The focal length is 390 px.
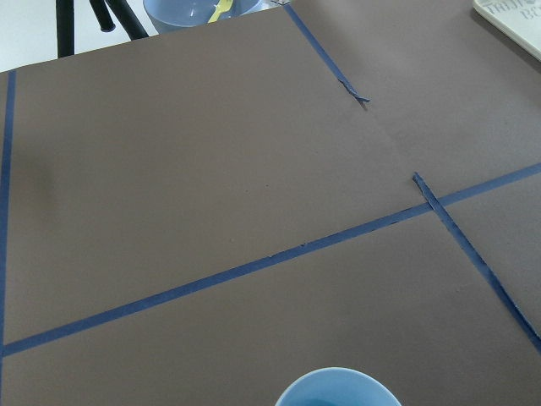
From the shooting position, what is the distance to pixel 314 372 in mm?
221

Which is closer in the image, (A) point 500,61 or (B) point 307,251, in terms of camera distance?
(B) point 307,251

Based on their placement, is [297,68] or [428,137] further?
[297,68]

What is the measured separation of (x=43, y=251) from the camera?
368 millimetres

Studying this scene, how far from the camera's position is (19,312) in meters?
0.334

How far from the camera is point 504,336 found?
1.002 ft

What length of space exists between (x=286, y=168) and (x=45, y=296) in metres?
0.254

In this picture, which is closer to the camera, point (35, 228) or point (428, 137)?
point (35, 228)

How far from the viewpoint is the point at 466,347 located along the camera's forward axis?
0.302 meters

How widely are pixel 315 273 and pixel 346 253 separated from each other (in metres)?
0.034

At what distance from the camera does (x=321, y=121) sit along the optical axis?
17.71 inches

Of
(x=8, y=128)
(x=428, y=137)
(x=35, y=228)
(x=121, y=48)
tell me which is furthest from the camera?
(x=121, y=48)

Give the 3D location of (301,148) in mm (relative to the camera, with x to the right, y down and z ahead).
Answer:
(33, -62, 427)

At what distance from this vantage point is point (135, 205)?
1.292 ft

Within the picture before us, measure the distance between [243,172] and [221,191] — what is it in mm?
33

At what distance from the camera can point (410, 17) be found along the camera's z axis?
22.17 inches

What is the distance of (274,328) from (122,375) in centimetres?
12.1

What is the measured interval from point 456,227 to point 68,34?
1.904 ft

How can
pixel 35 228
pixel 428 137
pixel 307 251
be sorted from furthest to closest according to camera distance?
pixel 428 137, pixel 35 228, pixel 307 251

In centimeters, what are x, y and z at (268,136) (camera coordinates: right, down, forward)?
(-0.3, -7.7, 43.9)

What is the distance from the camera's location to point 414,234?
0.360m

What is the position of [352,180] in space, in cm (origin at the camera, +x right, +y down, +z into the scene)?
(8.3, -2.5, 39.9)

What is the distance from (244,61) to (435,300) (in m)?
0.374
